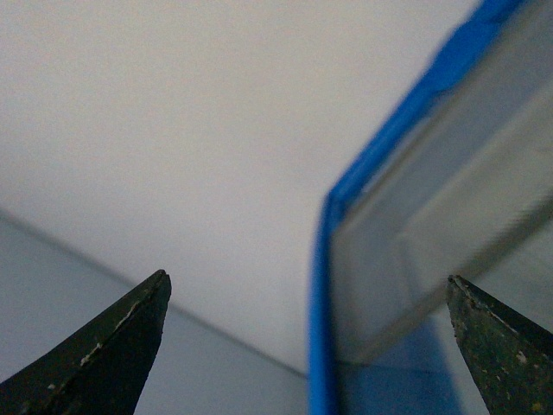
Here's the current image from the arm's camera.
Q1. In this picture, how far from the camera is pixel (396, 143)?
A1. 423 millimeters.

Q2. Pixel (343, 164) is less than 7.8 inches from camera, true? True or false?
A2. False.

